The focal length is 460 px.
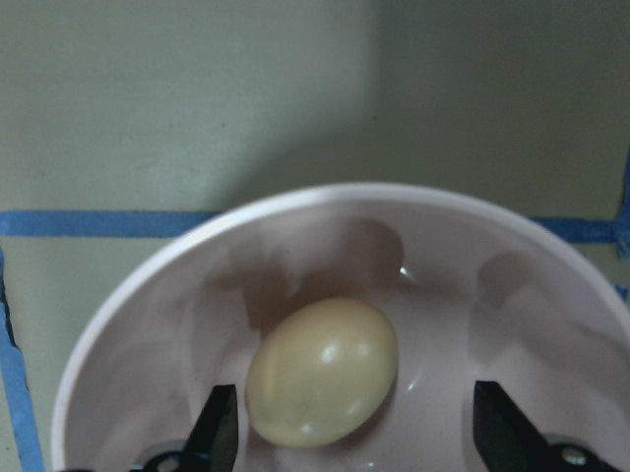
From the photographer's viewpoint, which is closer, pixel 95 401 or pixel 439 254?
pixel 95 401

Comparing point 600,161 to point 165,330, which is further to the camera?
point 600,161

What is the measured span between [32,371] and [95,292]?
45mm

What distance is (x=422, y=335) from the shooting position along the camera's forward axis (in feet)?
0.561

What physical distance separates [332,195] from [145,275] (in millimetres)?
42

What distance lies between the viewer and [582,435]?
13.0cm

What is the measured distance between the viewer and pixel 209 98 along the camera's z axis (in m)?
0.153

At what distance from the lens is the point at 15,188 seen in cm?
16.1

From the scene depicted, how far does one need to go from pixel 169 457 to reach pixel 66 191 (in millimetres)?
103

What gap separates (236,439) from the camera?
147mm

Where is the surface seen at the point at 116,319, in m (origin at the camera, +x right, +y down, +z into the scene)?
(-0.045, 0.018, 0.103)

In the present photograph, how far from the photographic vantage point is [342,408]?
0.144 metres

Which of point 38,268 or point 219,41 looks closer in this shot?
point 219,41

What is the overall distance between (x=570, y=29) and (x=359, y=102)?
0.239 feet

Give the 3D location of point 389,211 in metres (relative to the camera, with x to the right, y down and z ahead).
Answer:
(0.022, -0.008, 0.138)

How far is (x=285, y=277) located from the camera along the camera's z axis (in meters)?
0.163

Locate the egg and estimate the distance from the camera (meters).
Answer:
(322, 384), 0.141 meters

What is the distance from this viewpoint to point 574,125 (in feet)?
0.523
